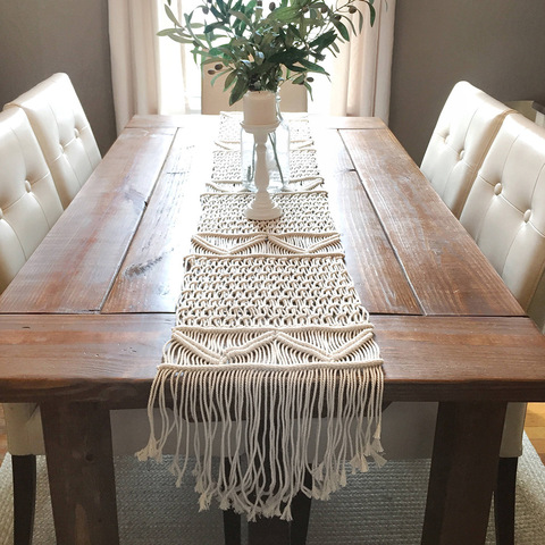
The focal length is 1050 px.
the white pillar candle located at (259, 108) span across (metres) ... 0.082
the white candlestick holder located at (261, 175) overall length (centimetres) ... 22.8
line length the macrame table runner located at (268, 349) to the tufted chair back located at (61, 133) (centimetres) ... 139.4
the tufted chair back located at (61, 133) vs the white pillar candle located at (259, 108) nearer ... white pillar candle
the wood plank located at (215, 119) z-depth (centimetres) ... 349.7
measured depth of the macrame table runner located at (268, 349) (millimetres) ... 2037
